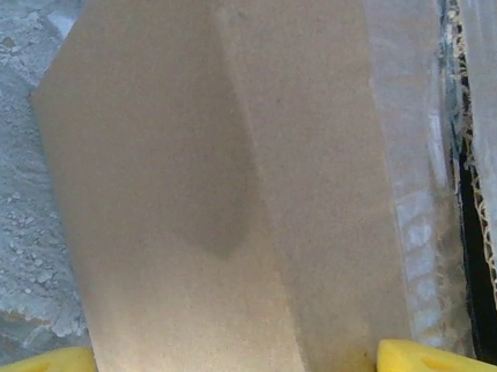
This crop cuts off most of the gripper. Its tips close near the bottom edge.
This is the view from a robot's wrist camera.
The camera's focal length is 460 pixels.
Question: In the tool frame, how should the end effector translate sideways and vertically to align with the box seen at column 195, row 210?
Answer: left 0.8 centimeters, up 2.7 centimeters

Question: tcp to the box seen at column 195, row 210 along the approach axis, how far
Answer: 1.8 centimeters

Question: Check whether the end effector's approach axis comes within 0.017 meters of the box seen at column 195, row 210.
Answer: no

